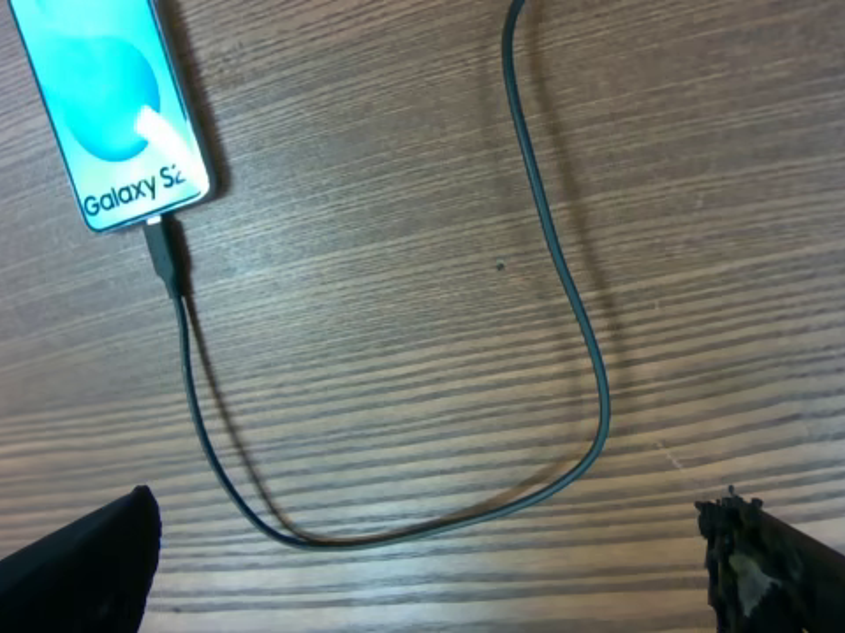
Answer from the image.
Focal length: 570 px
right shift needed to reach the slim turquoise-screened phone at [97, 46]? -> no
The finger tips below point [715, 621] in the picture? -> no
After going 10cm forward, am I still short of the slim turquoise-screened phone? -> yes
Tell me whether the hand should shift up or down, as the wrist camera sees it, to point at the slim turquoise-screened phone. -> up
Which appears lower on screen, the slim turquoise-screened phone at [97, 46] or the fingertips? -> the fingertips
